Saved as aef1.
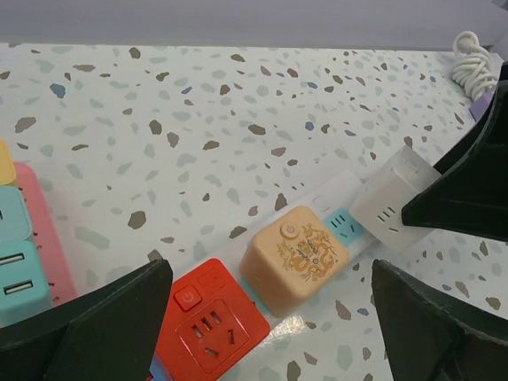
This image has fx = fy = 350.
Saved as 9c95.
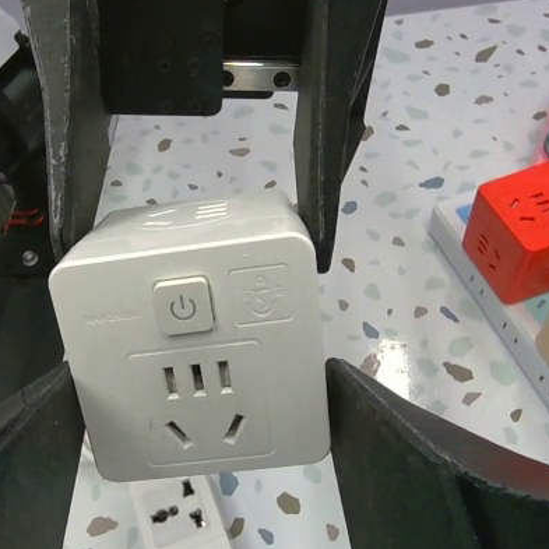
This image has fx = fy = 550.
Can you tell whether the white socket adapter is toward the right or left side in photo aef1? Right
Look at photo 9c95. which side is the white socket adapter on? Left
